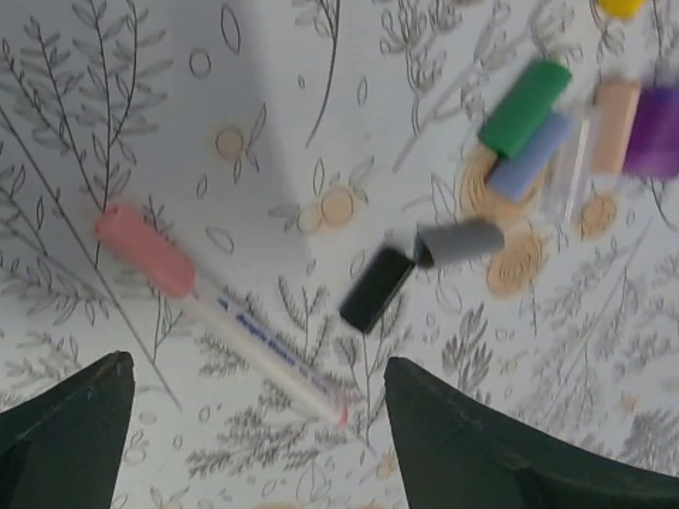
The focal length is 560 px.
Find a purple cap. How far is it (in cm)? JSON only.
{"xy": [672, 112], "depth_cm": 18.9}
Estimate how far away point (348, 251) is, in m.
0.187
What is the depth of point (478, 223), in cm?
19.8
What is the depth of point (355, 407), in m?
0.230
